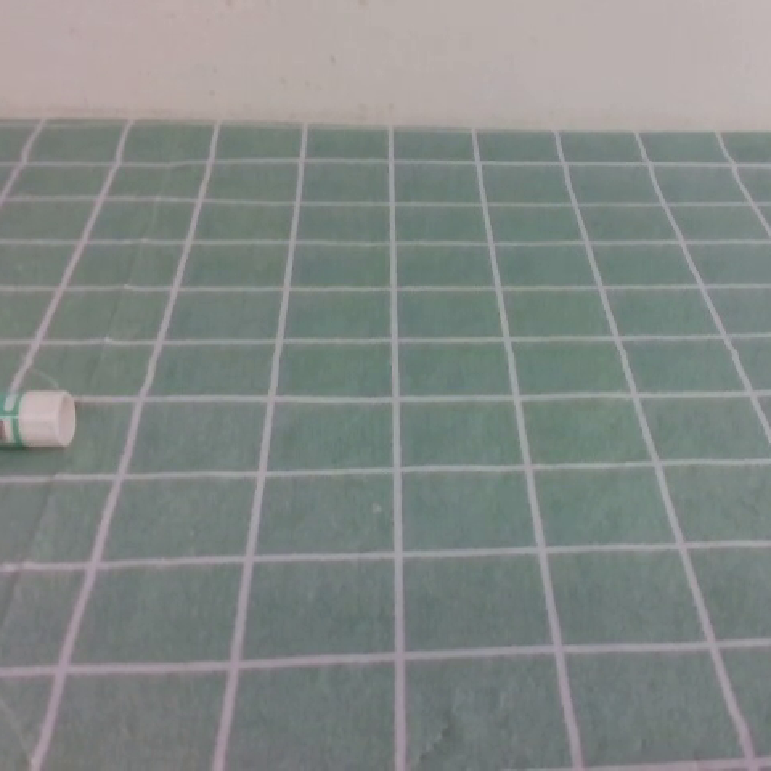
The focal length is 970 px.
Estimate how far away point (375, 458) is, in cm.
33.5
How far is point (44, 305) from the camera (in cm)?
38.6
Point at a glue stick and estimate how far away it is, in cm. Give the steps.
Position in the image: (29, 421)
Opposite edges: (30, 391), (30, 447)
Size in pixels = 447 - 391 = 56 px
Actual size ≈ 1.9 cm
Distance from the camera = focal length * actual size / size in pixels = 970 * 1.9 / 56 = 32.9 cm
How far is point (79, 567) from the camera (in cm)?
29.4
